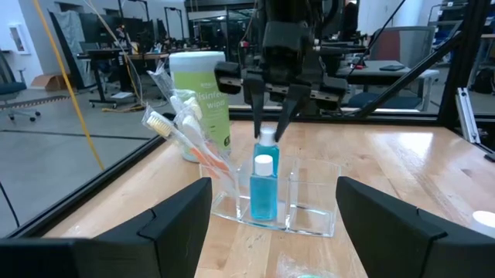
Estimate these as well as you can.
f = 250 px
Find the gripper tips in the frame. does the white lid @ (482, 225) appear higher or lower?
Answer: Lower
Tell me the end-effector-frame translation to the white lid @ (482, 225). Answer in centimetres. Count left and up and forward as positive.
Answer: -18.2, -8.0, 7.4
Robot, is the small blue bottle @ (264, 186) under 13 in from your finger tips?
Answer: Yes
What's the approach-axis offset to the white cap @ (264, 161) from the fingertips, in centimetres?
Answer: 18.7
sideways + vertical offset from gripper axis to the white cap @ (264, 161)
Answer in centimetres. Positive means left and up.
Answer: -0.7, -7.3
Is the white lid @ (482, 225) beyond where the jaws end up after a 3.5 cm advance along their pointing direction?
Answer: Yes
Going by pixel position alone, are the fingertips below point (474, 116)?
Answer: Yes
